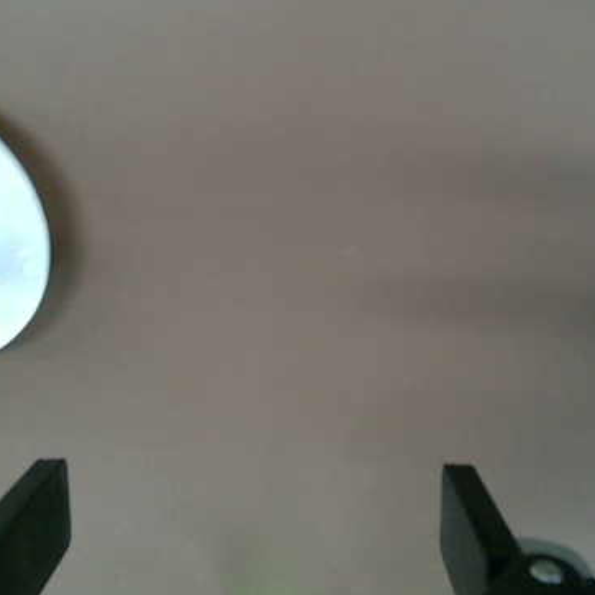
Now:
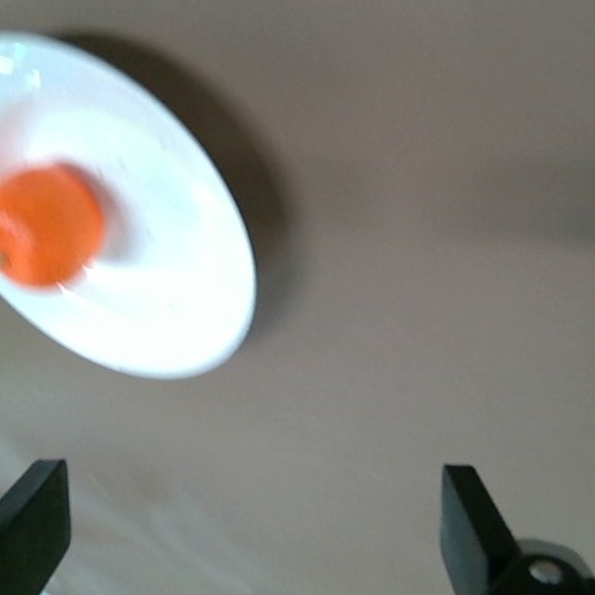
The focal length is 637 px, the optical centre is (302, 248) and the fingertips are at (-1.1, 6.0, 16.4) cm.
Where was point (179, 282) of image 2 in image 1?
out of view
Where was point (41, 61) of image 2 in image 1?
out of view
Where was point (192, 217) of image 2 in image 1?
out of view
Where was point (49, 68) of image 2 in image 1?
out of view
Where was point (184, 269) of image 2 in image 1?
out of view
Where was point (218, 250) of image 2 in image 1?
[18, 260]
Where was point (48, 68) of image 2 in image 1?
out of view
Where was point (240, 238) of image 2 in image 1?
[41, 246]
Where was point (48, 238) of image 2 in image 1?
out of view
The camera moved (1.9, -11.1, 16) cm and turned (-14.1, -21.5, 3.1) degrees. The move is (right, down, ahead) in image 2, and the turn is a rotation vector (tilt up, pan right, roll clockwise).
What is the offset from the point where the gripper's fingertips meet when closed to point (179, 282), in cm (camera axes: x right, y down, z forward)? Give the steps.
Match in image 1: out of view, so can't triangulate
Estimated depth ≈ 40.3 cm
Right of the camera = (x − centre x) × depth / focal length = (179 − 302) × 40.3 / 637 = -7.8 cm
Down from the camera = (y − centre y) × depth / focal length = (282 − 248) × 40.3 / 637 = 2.2 cm
Offset = (right, down, depth) − fingertips = (-7.8, 2.2, 40.3) − (-1.1, 6.0, 16.4) = (-6.7, -3.8, 23.9) cm
Is that point where the fingertips would close? no
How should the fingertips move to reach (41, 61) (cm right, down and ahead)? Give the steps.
Match in image 1: out of view, so can't triangulate
Estimated depth ≈ 32.0 cm
Right of the camera = (x − centre x) × depth / focal length = (41 − 302) × 32.0 / 637 = -13.1 cm
Down from the camera = (y − centre y) × depth / focal length = (61 − 248) × 32.0 / 637 = -9.4 cm
Offset = (right, down, depth) − fingertips = (-13.1, -9.4, 32.0) − (-1.1, 6.0, 16.4) = (-12.0, -15.4, 15.6) cm
Is that point where the fingertips would close? no
